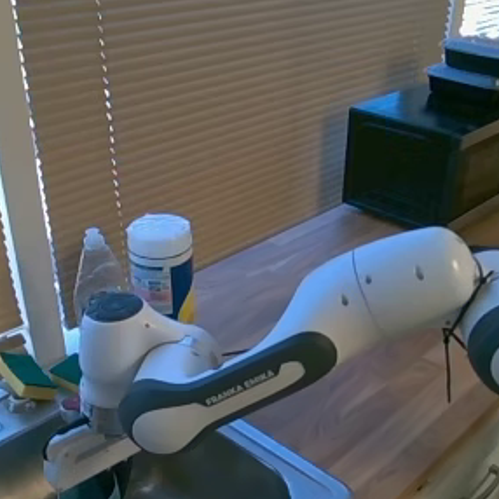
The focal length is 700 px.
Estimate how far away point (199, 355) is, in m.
0.839
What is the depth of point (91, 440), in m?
0.912
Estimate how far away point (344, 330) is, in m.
0.738
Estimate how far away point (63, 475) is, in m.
0.908
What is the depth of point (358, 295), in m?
0.729
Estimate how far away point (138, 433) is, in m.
0.777
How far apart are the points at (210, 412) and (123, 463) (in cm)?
28.3
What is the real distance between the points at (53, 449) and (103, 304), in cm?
20.2
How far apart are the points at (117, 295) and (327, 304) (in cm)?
27.0
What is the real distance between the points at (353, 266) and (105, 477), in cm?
47.7
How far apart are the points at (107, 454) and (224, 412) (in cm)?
25.6
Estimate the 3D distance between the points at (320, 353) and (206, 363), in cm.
16.4
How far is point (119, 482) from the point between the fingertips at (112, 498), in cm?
4.2
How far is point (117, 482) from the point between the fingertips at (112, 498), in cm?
4.4
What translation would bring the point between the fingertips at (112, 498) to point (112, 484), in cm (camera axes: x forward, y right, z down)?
-3.5, 0.5, -3.0
